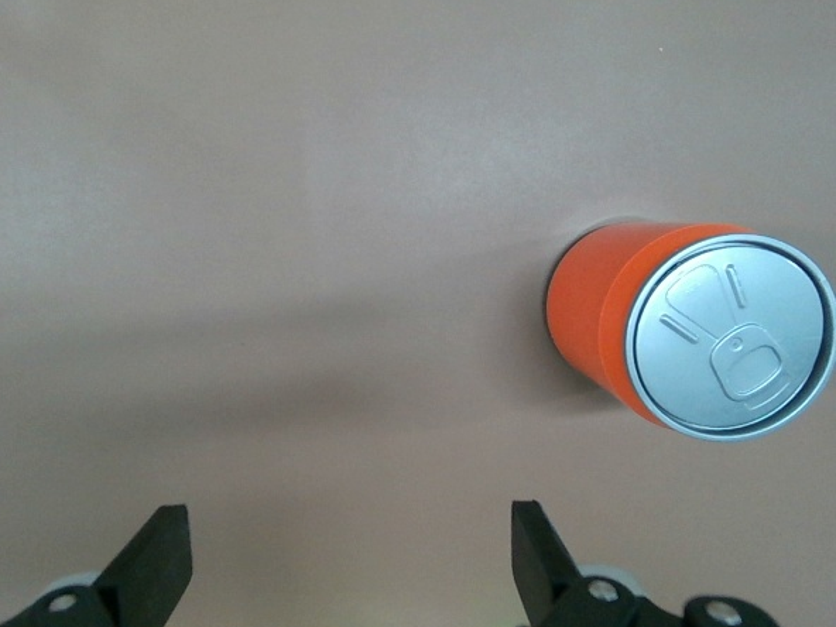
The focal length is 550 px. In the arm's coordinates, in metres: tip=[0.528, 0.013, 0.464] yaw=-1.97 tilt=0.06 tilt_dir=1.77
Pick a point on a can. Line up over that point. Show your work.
Can: at (699, 322)
Going straight down, the gripper lands at: (393, 303)
Gap right in the image ≈ 0.245 m
Gap up in the image ≈ 0.009 m (measured parallel to the ground, though from here the point appears below the landing spot)
Image right, in the arm's axes = (cos(yaw), sin(yaw)) = (cos(-1.97), sin(-1.97)) = (-0.389, -0.921)
Image up, in the arm's axes = (-sin(yaw), cos(yaw)) = (0.921, -0.389)
Move = gap right × image right + gap up × image up = 0.245 × (-0.389, -0.921) + 0.009 × (0.921, -0.389) = (-0.087, -0.229) m
New position = tip + move = (0.528, 0.013) + (-0.087, -0.229) = (0.441, -0.216) m
Distance to move = √((-0.087)² + (-0.229)²) = 0.245 m
Already lined up (within 0.02 m)? 0.245 ≥ 0.02, so no
